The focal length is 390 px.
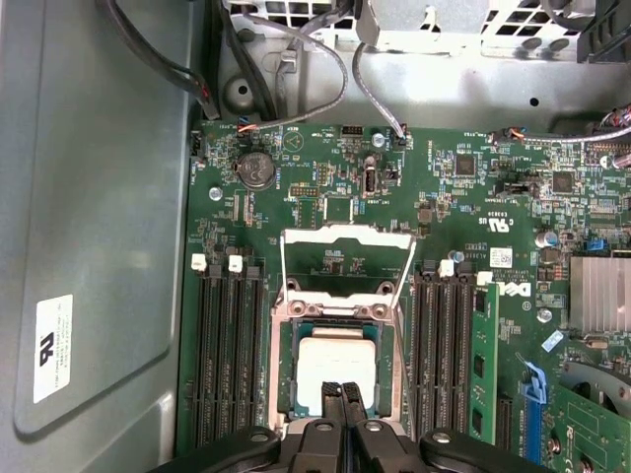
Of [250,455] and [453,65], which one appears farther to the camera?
[453,65]

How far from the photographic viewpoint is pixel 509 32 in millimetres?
236

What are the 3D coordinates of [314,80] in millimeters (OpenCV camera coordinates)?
(0, -104, 249)

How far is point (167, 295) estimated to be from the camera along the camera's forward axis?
8.40 inches

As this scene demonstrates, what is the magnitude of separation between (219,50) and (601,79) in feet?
0.81

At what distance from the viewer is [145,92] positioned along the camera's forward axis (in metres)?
0.18

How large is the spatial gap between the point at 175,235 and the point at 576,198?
0.770 feet

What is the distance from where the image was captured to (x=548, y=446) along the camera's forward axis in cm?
20.7

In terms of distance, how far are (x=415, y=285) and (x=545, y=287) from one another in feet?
0.26

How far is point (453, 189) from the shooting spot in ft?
0.75

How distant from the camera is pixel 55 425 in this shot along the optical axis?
0.12m

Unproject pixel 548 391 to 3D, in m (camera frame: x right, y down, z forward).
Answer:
(0.126, 0.081, 0.208)

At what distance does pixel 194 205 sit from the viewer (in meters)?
0.23

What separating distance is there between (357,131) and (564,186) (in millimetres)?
127

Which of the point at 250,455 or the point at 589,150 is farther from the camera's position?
the point at 589,150

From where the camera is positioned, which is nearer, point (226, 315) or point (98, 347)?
point (98, 347)

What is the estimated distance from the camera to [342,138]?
23.2cm
